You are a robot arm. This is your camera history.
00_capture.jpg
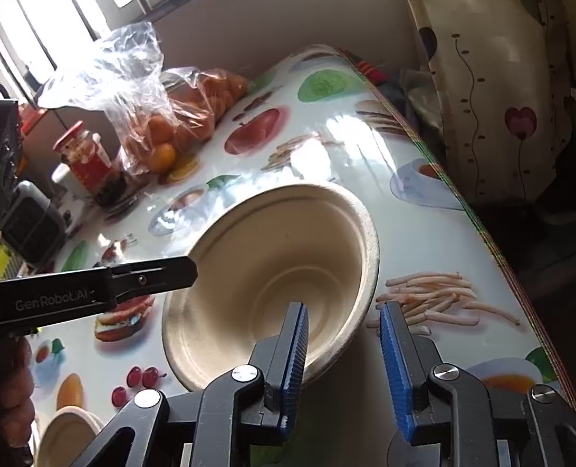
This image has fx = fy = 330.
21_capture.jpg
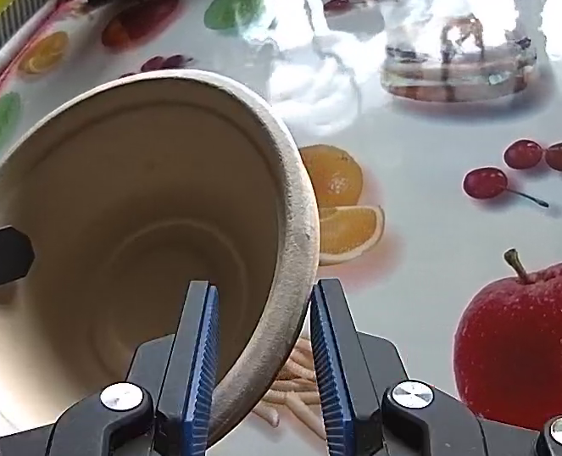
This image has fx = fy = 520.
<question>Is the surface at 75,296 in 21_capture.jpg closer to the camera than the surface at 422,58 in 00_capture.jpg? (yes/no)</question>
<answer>yes</answer>
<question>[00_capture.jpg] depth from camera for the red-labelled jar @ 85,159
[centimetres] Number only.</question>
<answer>41.5</answer>
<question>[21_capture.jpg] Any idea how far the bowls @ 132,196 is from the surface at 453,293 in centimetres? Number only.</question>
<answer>13.2</answer>
